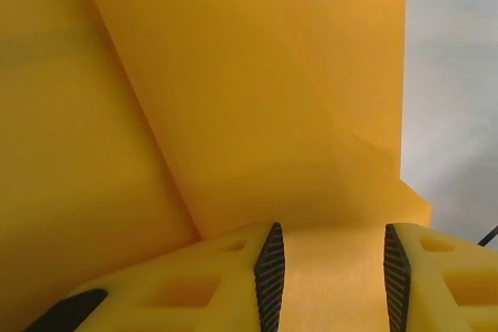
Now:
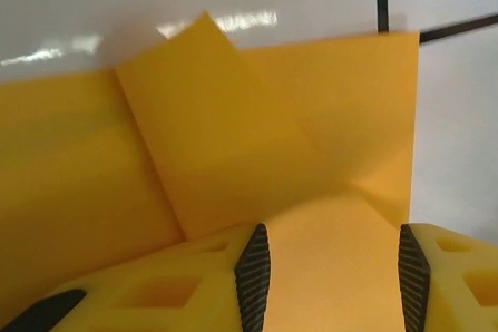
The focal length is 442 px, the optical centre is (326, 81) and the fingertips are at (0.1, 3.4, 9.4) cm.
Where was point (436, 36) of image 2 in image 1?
out of view
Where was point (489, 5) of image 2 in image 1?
out of view
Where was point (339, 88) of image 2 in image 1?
[331, 15]
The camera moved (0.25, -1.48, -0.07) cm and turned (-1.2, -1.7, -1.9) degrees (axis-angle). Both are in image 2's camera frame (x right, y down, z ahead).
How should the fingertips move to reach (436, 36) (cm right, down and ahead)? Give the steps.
In image 1: out of view, so can't triangulate
Depth by eye ~ 12.5 cm
Right of the camera = (x - centre x) * depth / focal length = (436 - 326) * 12.5 / 442 = 3.1 cm
Down from the camera = (y - centre y) * depth / focal length = (36 - 81) * 12.5 / 442 = -1.3 cm
Offset = (right, down, depth) - fingertips = (3.1, -1.3, 12.5) - (0.1, 3.4, 9.4) = (3.0, -4.7, 3.1) cm
Would the fingertips close on that exact spot? no
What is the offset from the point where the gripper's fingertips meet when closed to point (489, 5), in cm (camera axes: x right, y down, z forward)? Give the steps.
In image 1: out of view, so can't triangulate
Depth by eye ~ 14.1 cm
Right of the camera = (x - centre x) * depth / focal length = (489 - 326) * 14.1 / 442 = 5.2 cm
Down from the camera = (y - centre y) * depth / focal length = (5 - 81) * 14.1 / 442 = -2.4 cm
Offset = (right, down, depth) - fingertips = (5.2, -2.4, 14.1) - (0.1, 3.4, 9.4) = (5.1, -5.8, 4.7) cm
Would the fingertips close on that exact spot? no
